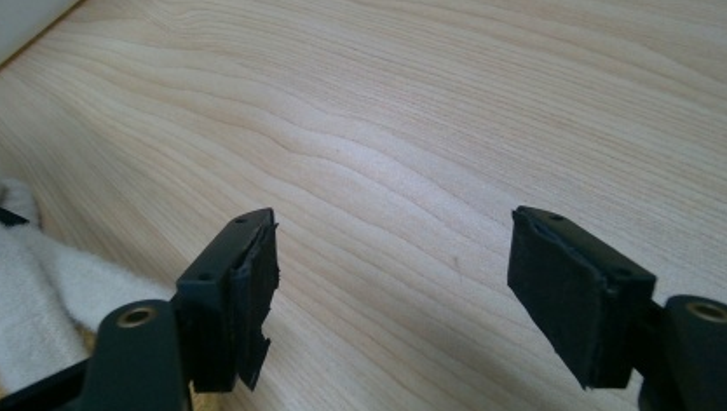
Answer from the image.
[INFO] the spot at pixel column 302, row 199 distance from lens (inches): 7
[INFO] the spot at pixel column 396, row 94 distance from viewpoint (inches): 7
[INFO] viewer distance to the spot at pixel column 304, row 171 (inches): 7
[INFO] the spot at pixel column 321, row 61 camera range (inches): 8
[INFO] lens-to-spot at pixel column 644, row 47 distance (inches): 7
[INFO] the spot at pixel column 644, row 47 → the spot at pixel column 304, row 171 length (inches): 7
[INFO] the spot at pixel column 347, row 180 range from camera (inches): 7
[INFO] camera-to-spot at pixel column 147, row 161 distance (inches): 8
